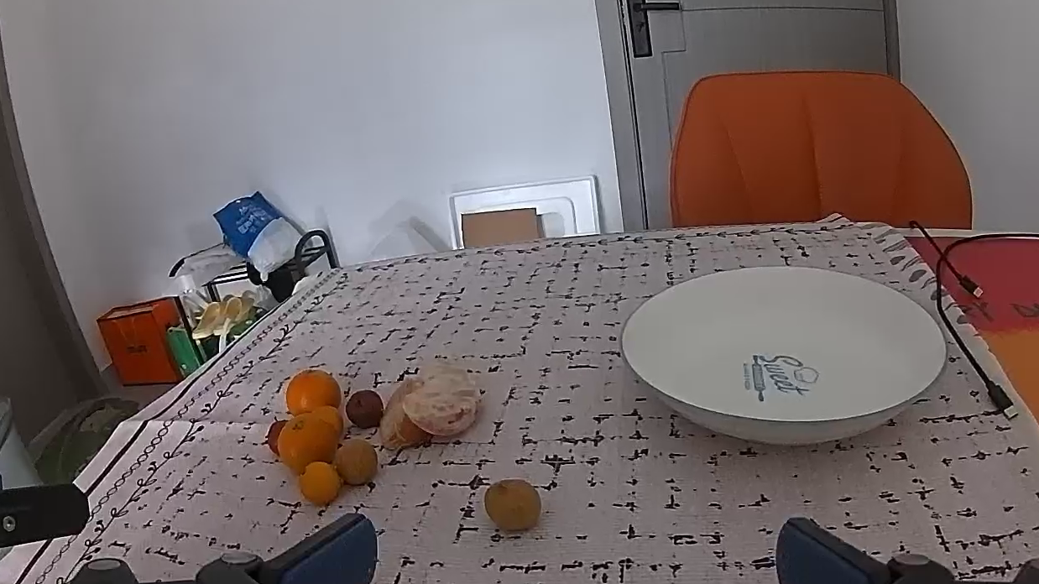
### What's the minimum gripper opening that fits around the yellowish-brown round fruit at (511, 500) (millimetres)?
28 millimetres

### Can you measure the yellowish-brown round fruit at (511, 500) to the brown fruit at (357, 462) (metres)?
0.112 metres

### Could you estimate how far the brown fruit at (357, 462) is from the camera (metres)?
0.357 metres

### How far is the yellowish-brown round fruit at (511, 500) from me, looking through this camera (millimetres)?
305 millimetres

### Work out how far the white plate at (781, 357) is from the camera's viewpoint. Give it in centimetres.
41.3 centimetres

